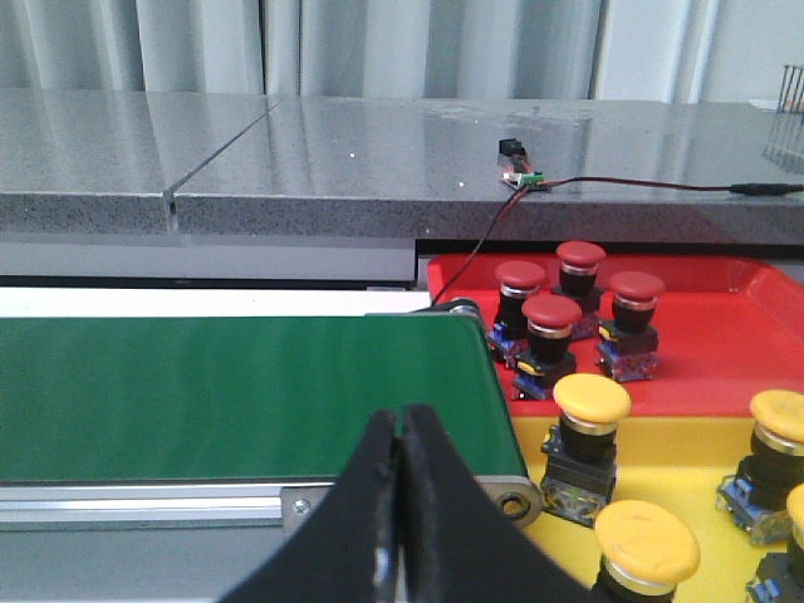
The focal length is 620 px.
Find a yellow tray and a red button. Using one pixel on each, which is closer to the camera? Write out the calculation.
Yellow tray: at (673, 461), depth ≈ 38.0 cm
Red button: at (520, 275), depth ≈ 45.1 cm
Comparison: 38.0 < 45.1
Closer to the camera: yellow tray
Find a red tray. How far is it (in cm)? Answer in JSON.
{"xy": [730, 313], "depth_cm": 56.1}
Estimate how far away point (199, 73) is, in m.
1.21
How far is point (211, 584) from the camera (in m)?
0.31
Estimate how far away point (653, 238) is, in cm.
56.9
